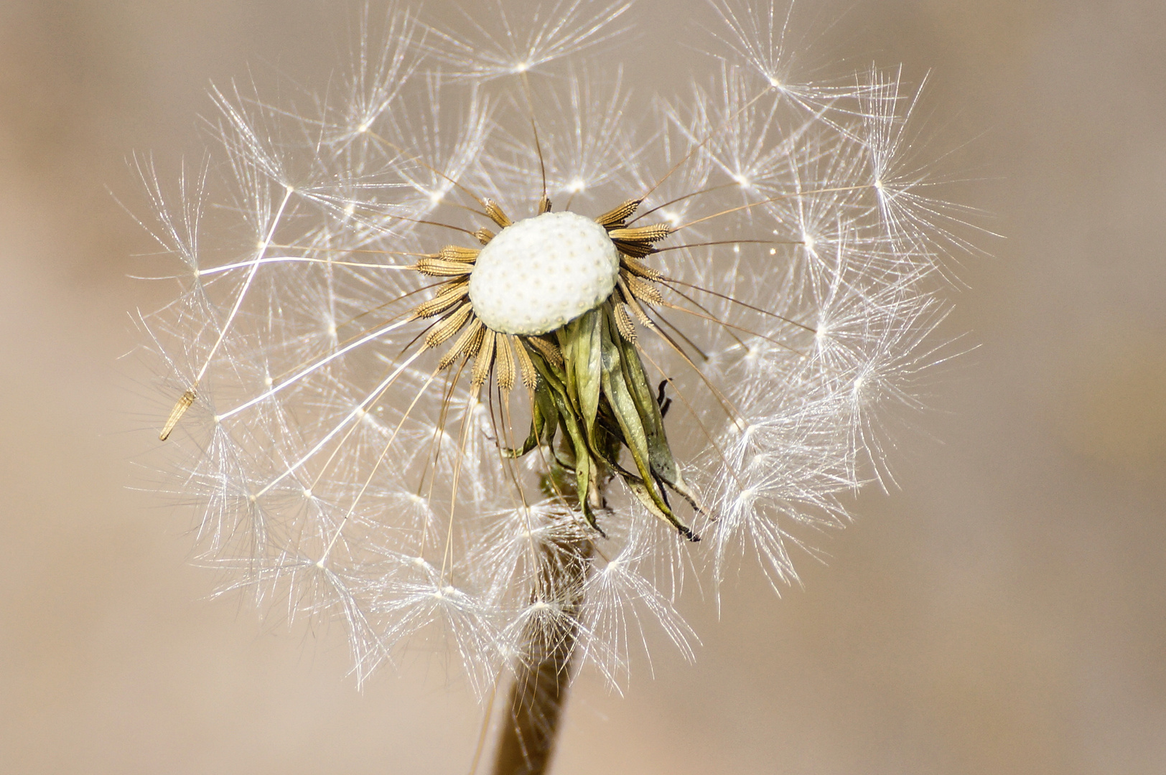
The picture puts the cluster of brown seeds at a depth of 2 in.
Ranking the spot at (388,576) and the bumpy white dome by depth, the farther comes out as the spot at (388,576).
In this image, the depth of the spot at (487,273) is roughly 2 in.
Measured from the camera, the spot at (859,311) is 3 in away.
